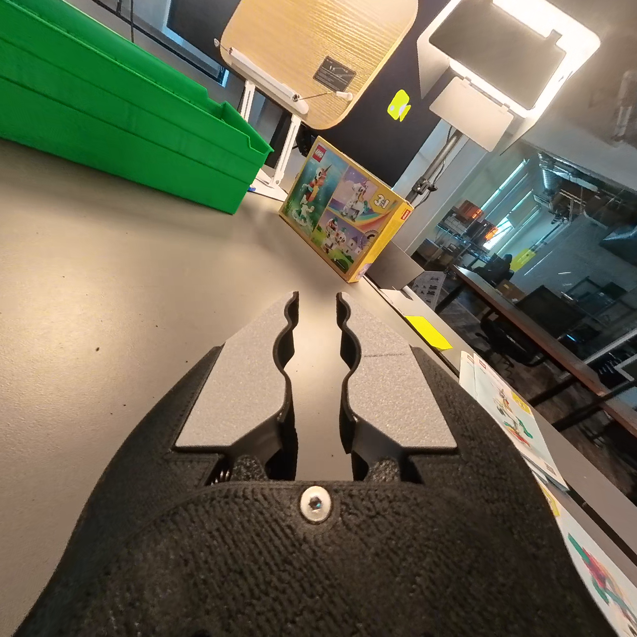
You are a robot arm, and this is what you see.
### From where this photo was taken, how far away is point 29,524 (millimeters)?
96

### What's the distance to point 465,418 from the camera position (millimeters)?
70

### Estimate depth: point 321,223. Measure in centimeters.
44.2

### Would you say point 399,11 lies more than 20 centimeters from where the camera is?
yes

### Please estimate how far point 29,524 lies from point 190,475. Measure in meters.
0.093

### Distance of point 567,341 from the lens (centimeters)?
481.0

